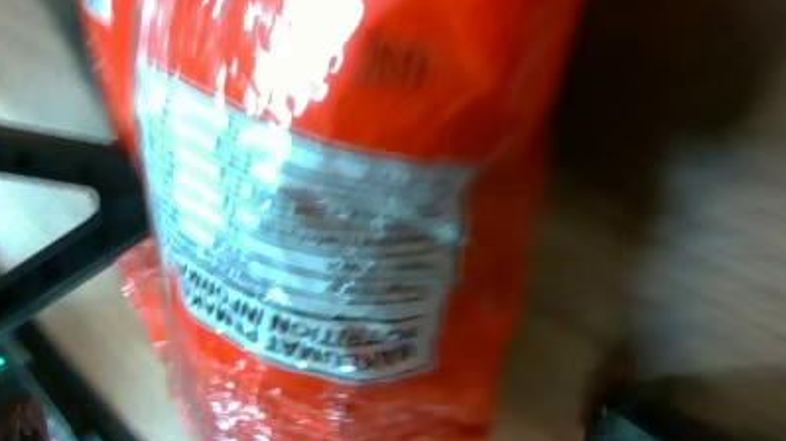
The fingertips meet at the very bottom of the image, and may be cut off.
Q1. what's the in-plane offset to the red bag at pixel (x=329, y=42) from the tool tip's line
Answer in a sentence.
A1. In its own frame, the gripper should go toward the red bag by 0.1 centimetres to the right and 5.9 centimetres up.

